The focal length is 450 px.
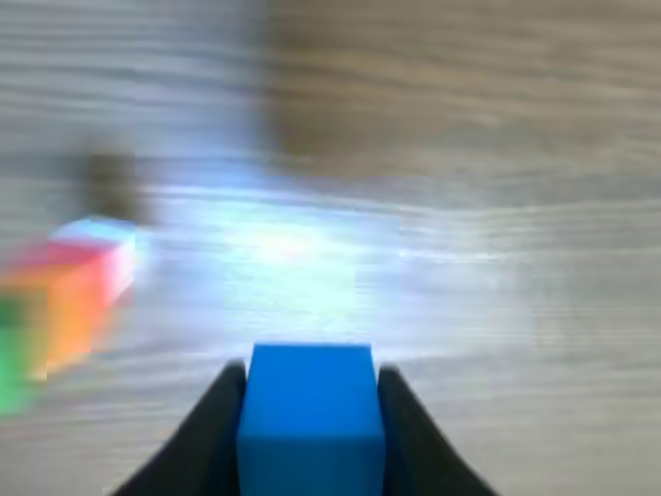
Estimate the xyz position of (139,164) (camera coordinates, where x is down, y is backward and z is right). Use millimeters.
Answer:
(-35, -186, -80)

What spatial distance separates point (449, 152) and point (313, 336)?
0.341ft

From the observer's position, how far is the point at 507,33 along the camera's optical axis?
17.4cm

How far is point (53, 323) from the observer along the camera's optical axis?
13.4 centimetres

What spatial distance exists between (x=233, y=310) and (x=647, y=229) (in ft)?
0.619

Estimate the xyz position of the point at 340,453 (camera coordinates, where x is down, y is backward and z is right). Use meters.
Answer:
(0.034, -0.074, 0.002)

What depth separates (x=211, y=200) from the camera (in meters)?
0.192

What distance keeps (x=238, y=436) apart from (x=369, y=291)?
14.1 cm

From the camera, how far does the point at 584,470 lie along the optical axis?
25.1 cm

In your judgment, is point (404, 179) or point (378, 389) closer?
point (378, 389)

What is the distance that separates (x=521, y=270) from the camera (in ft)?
0.681

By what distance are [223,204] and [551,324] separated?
0.533ft

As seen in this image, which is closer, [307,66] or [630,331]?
[307,66]

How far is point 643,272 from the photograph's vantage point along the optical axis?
0.210m

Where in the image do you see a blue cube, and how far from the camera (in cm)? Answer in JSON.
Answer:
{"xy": [309, 415], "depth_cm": 7.7}

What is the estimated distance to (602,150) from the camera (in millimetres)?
190

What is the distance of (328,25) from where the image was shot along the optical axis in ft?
0.559

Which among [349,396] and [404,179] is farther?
[404,179]
